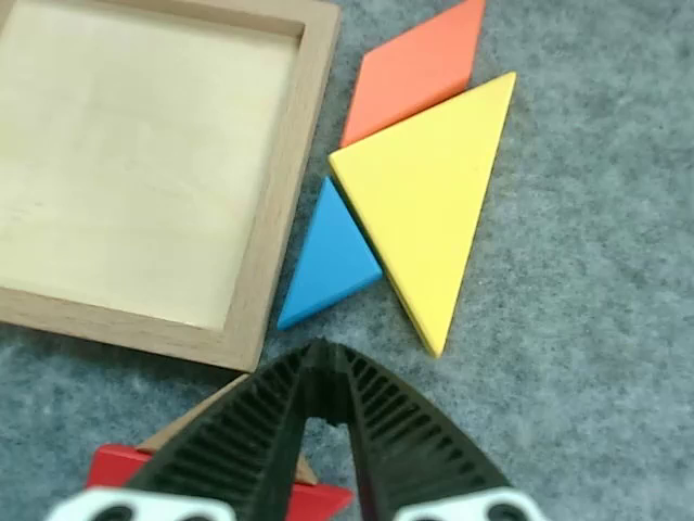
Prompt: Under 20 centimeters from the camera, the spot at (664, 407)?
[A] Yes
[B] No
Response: [A] Yes

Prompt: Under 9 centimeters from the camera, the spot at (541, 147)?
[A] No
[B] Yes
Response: [A] No

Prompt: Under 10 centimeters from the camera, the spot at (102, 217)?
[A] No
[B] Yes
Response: [A] No

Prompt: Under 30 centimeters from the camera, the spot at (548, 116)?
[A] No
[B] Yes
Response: [B] Yes

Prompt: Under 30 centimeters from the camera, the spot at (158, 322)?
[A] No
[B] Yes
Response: [B] Yes

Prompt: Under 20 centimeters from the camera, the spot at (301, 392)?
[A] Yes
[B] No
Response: [A] Yes

